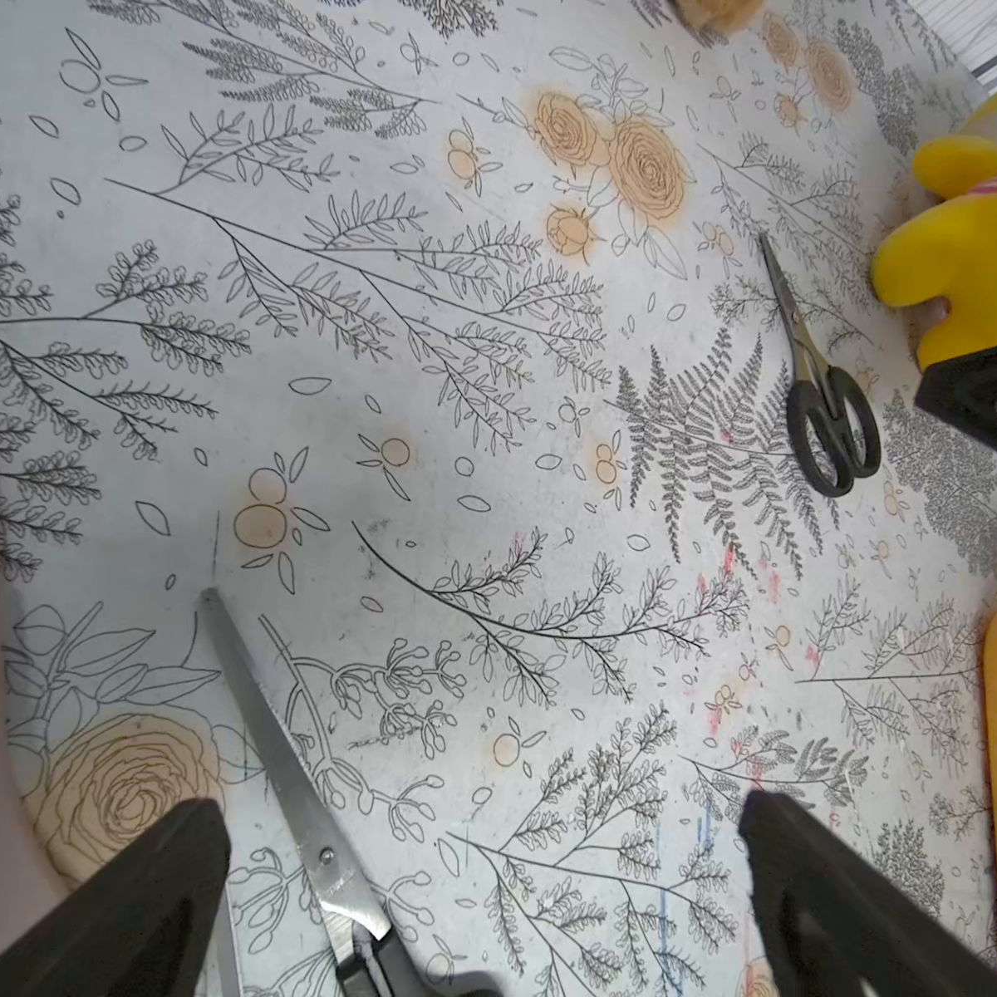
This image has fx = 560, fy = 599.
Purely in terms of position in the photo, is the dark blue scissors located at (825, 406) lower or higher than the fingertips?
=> Higher
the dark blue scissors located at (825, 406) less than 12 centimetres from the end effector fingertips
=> No
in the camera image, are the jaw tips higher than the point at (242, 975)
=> Yes
